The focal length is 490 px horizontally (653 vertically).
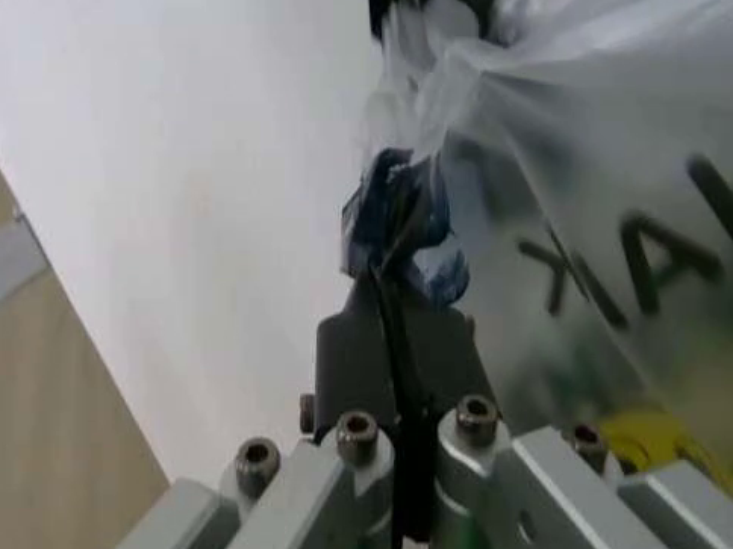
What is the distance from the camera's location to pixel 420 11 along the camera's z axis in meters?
0.218

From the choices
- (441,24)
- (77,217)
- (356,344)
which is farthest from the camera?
(77,217)

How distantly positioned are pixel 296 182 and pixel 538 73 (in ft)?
0.665

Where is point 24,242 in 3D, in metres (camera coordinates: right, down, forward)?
(-1.339, -0.095, 1.830)

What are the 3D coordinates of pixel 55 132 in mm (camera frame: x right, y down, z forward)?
(-398, -137, 603)

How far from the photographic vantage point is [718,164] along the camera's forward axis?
171 millimetres

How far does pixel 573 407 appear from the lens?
0.236m

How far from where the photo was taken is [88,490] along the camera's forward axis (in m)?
1.775

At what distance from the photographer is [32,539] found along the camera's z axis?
165.1cm

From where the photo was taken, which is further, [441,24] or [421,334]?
[441,24]

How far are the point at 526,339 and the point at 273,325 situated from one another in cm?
25.7

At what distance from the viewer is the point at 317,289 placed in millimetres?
384

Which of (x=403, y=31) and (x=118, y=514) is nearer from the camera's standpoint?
(x=403, y=31)

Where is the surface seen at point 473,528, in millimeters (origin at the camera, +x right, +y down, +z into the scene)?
(19, 34, 89)

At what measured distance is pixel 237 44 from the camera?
348 mm

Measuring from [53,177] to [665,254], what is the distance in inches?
28.73

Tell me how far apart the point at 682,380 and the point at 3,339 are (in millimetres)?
2135

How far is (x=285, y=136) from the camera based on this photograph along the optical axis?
349 mm

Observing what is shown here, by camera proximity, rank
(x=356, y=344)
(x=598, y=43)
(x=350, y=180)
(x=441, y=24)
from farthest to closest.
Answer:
1. (x=350, y=180)
2. (x=441, y=24)
3. (x=598, y=43)
4. (x=356, y=344)

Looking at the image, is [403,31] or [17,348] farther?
[17,348]

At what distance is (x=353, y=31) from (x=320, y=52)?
3.0 centimetres

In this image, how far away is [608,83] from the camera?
18.3 cm

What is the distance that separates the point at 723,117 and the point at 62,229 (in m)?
0.793
